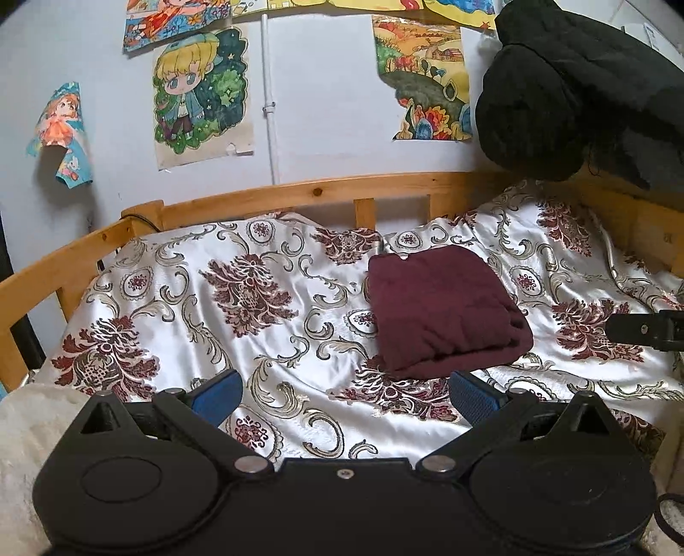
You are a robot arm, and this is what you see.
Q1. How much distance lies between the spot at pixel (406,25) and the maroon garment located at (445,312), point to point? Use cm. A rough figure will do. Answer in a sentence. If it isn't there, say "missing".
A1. Taking depth into account, the spot at pixel (406,25) and the maroon garment located at (445,312) are 78 cm apart.

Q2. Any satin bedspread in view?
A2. yes

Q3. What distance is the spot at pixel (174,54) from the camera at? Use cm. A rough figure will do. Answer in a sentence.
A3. Seen from the camera, the spot at pixel (174,54) lies at a depth of 55 cm.

